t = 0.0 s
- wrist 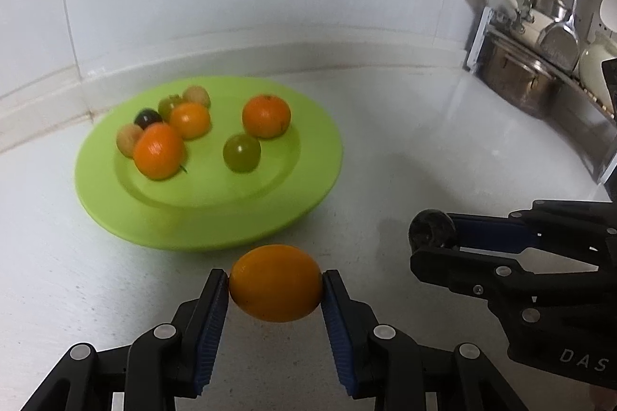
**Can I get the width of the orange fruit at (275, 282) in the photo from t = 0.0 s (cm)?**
3.7

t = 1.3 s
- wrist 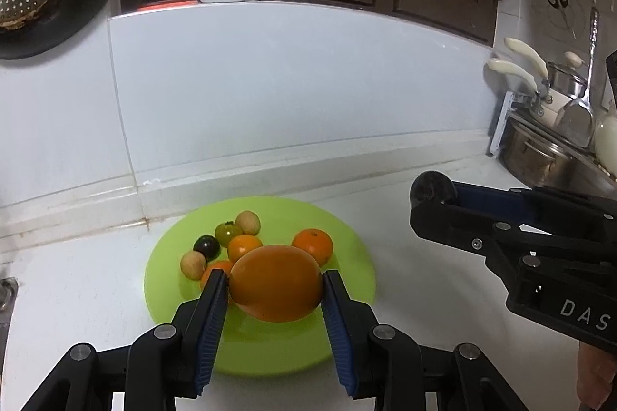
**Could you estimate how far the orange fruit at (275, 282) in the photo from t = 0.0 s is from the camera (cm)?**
10.5

